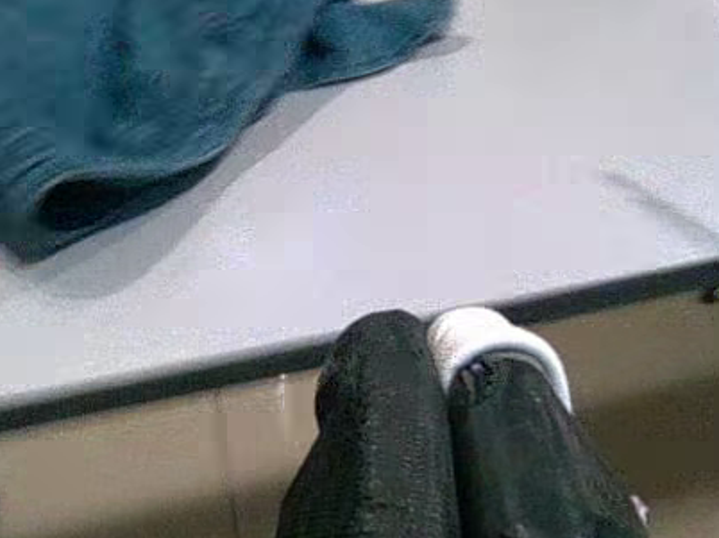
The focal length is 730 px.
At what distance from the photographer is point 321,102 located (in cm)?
44.7

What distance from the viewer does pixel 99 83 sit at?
0.370m

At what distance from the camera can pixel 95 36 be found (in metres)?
0.392

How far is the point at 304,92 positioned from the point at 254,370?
0.255 meters

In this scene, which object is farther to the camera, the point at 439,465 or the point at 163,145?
the point at 163,145

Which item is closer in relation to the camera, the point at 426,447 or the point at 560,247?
the point at 426,447

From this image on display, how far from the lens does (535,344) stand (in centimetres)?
8.2

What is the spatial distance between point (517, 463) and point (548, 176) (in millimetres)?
308

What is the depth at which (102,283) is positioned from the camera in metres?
0.293

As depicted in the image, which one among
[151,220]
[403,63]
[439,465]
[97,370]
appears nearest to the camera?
[439,465]

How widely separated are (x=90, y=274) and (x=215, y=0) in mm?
195

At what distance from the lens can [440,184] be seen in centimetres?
35.2

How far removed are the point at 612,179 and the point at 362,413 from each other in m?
0.312

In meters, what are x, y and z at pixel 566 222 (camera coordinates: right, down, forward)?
(0.091, -0.020, 0.320)

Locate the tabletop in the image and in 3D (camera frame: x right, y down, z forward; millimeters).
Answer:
(389,208), at (14, -28, 336)

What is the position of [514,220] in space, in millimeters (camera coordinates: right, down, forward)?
(69, -21, 323)

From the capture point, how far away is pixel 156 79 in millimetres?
377

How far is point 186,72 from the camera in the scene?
381mm
